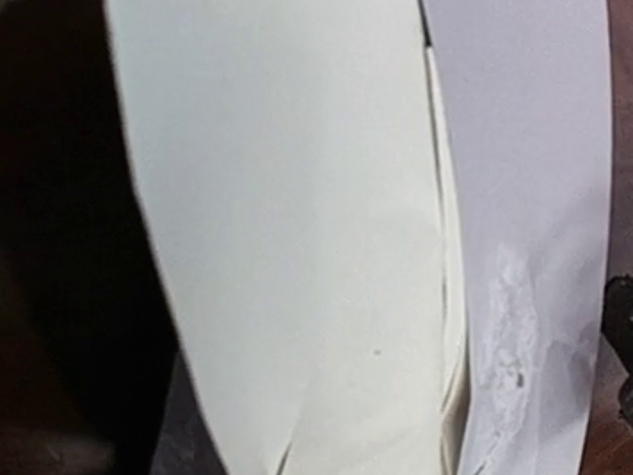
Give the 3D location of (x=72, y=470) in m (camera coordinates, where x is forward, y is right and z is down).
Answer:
(0.086, -0.039, 0.038)

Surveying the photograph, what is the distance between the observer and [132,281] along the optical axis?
8.6 centimetres

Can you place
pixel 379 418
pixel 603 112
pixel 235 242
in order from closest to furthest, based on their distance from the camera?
pixel 235 242
pixel 379 418
pixel 603 112

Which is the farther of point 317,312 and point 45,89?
point 317,312

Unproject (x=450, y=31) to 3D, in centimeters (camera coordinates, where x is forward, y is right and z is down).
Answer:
(11.6, 2.8, -4.2)

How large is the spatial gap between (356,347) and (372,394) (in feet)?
0.040

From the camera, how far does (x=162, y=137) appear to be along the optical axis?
8.1 cm

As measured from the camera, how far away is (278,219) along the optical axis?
9.5 cm

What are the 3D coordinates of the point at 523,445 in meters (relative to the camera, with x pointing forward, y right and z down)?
(0.174, 0.066, 0.065)

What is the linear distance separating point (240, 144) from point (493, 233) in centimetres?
7.3

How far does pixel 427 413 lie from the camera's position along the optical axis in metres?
0.130

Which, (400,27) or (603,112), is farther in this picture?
(603,112)

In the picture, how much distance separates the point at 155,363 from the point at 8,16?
5.7cm

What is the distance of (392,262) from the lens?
11.3 centimetres

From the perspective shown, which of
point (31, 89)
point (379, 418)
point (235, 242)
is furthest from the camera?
point (379, 418)

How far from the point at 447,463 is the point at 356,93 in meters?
0.096

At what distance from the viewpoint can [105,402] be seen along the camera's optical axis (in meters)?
0.088

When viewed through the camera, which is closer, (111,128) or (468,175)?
(111,128)

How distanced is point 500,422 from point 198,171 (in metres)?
0.118

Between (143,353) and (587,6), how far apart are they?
15.1 centimetres

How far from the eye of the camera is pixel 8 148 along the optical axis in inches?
2.77

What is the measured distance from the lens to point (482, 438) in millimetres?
154

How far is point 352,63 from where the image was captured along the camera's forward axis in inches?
3.90
